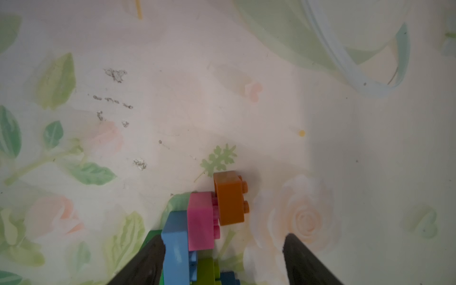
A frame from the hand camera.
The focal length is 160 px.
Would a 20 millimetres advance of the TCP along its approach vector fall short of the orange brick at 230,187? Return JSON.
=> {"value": true}
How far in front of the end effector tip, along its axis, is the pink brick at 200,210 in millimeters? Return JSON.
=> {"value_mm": 28}
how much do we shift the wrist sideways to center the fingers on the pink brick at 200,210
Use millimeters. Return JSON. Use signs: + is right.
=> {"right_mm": -19}
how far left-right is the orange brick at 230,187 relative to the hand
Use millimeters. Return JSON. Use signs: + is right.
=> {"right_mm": 4}
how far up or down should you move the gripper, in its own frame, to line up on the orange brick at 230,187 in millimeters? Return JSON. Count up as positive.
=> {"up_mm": 8}
